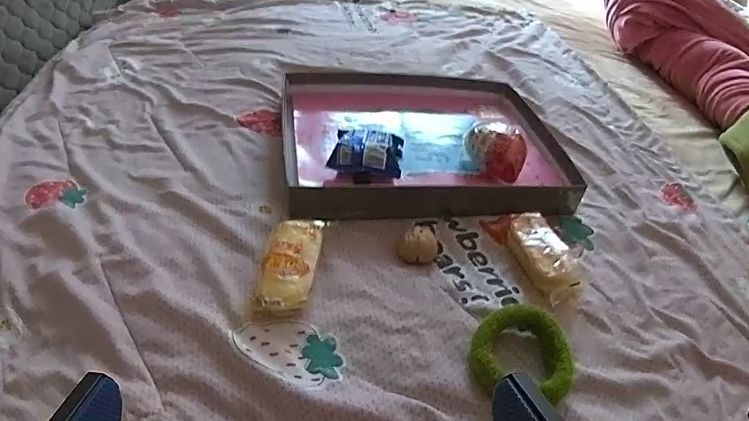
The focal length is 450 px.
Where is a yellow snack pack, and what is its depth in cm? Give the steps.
Location: (287, 266)
Edges: (260, 261), (314, 275)
Size in pixels = √((314 - 260)² + (275 - 261)²) = 56 px
Actual size ≈ 4.0 cm
Depth = focal length · actual size / size in pixels = 450 · 4.0 / 56 = 32.1 cm
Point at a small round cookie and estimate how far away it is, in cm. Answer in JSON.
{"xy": [419, 242], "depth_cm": 35.3}
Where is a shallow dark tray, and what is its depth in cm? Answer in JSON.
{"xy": [433, 210], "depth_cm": 39.6}
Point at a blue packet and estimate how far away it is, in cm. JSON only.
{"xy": [365, 152], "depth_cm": 41.2}
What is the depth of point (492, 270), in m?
0.352
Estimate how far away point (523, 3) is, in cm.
105.9
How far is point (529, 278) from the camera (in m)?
0.339
